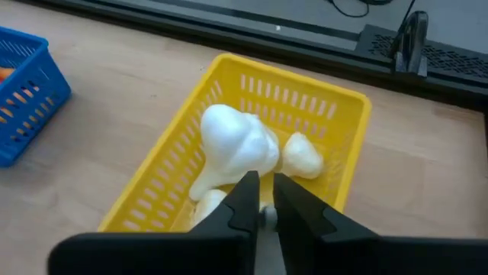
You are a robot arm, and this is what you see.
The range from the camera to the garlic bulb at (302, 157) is 6.7 inches.
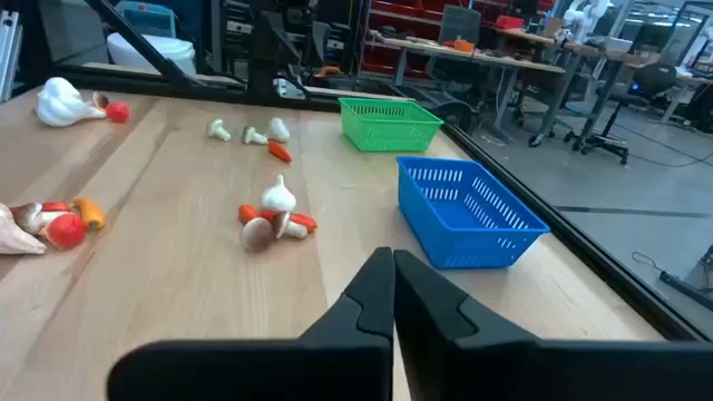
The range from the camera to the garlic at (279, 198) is 15.1 inches.
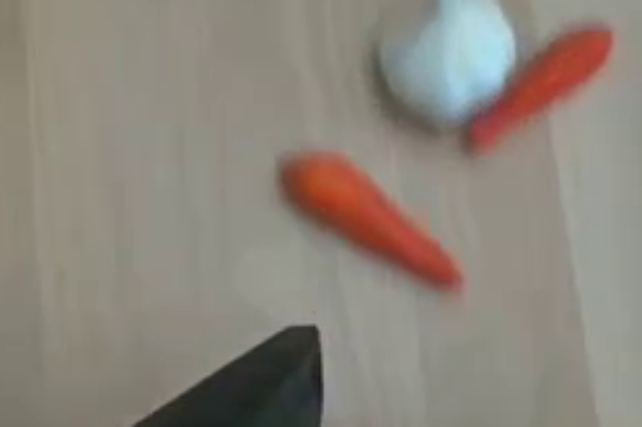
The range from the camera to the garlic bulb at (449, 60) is 8.5 inches.
